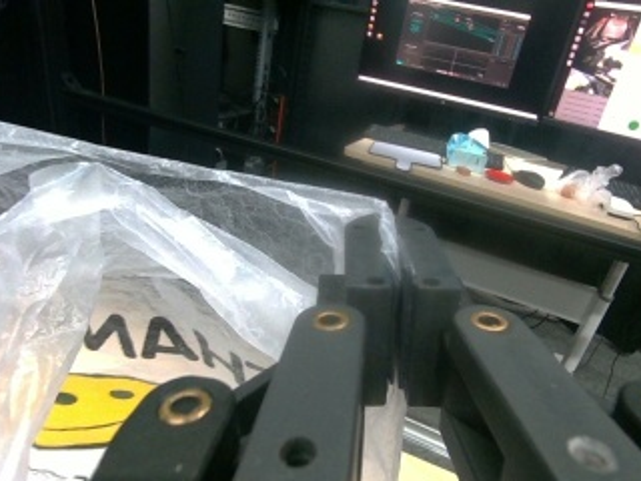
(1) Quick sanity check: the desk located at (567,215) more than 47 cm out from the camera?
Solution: Yes
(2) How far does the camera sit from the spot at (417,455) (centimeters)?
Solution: Approximately 45.6 cm.
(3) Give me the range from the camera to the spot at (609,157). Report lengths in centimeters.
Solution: About 140.9 cm.
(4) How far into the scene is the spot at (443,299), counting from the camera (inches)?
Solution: 3.1 in.
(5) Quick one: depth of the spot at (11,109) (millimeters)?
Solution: It's 1313 mm away.
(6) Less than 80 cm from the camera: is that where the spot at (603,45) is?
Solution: No
